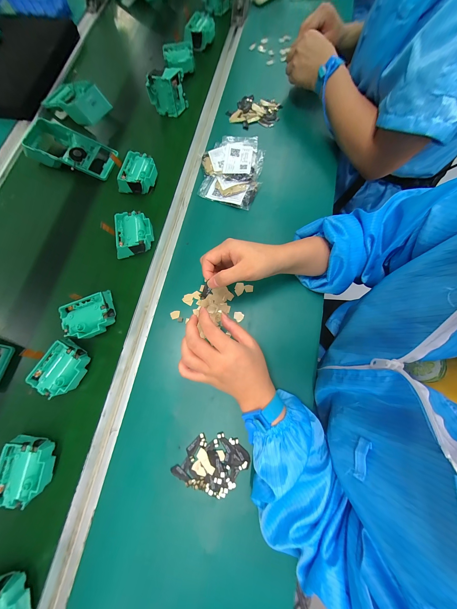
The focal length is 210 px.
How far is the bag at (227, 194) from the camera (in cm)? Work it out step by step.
Edge pixels: (201, 183), (255, 197)
Real span ≈ 11.8 cm
Apparent span = √((255 − 201)² + (197 − 183)²) = 56 px
Distance from the camera = focal length × real span / apparent span = 210 × 11.8 / 56 = 44.2 cm
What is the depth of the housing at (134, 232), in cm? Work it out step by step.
Edge pixels: (134, 211), (134, 255)
Real span ≈ 8.7 cm
Apparent span = 255 − 211 = 44 px
Distance from the camera = focal length × real span / apparent span = 210 × 8.7 / 44 = 41.5 cm
